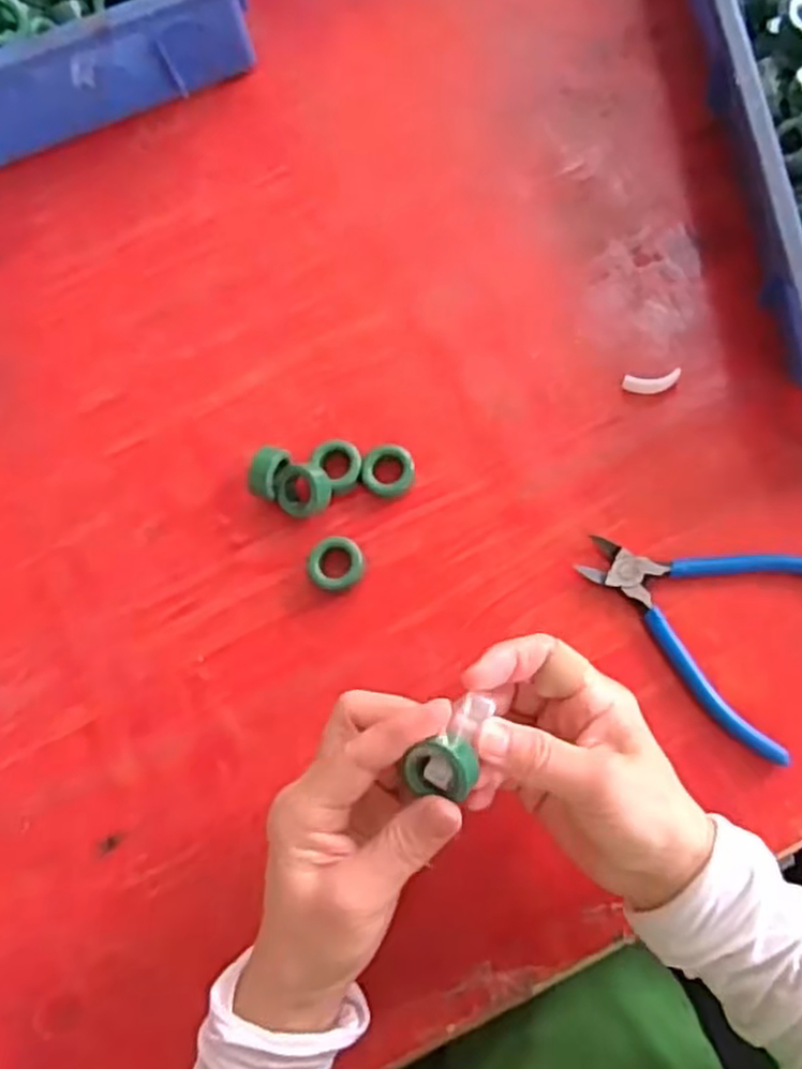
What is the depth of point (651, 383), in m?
0.489
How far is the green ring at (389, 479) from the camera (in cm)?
48.1
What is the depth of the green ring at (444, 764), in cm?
33.7
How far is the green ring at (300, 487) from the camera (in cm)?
47.1
